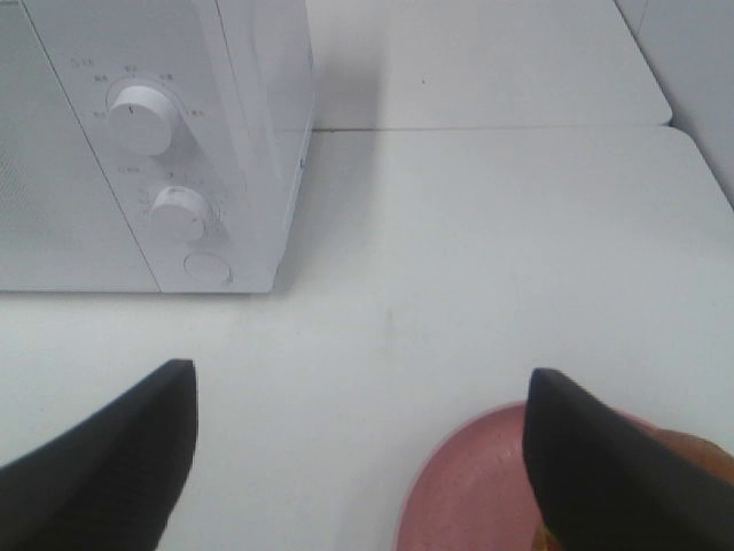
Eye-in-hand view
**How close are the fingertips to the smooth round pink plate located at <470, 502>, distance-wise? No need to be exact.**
259mm

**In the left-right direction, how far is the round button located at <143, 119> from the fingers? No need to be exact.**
126mm left

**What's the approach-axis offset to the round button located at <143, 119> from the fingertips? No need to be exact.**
240mm

